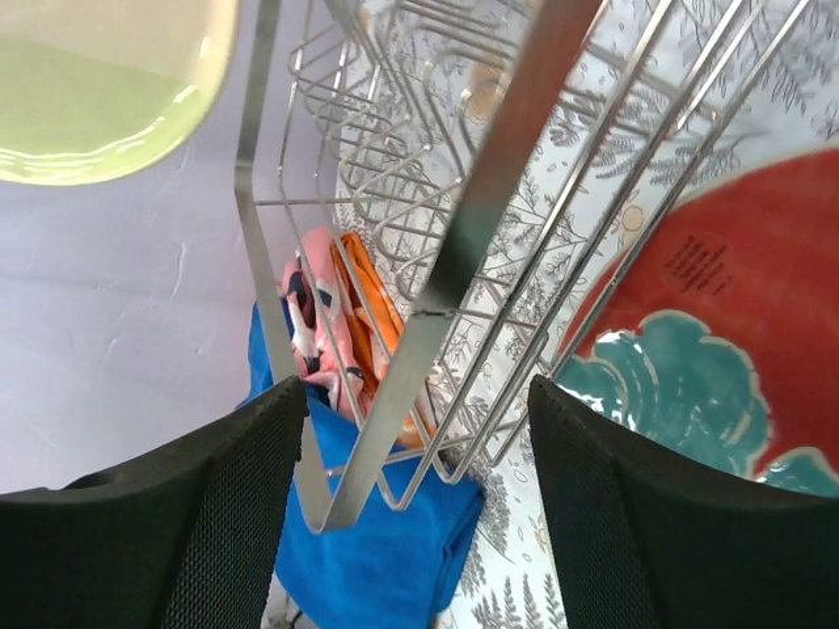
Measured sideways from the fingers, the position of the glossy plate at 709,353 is 9.8 cm right.
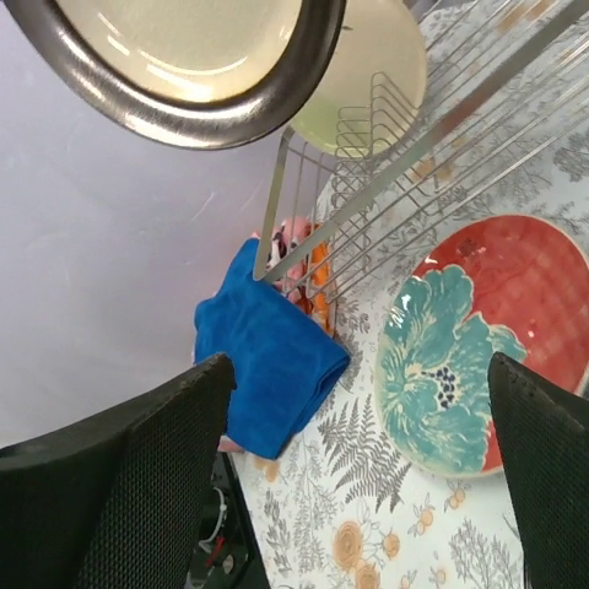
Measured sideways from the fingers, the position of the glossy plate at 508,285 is 11.7 cm right.
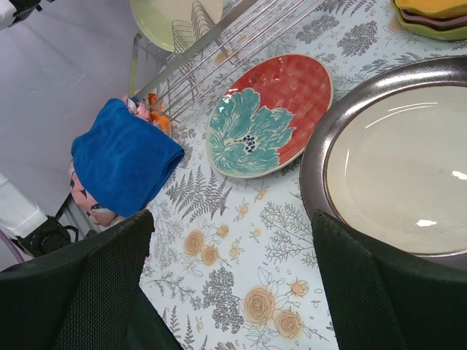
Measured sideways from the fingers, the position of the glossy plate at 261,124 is 4.3 cm right.
